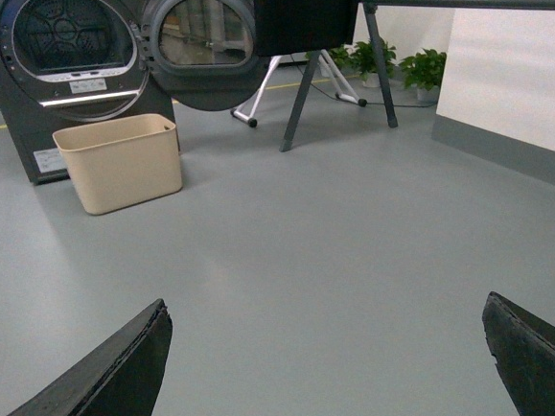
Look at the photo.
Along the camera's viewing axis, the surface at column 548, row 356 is 7.4 centimeters out.
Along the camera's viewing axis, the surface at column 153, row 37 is 136.1 centimeters out.
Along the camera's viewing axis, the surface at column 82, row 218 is 122.1 centimeters out.
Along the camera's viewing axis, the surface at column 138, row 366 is 8.0 centimeters out.
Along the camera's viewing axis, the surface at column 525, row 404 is 8.3 centimeters out.
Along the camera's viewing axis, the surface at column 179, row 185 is 138.6 centimeters out.
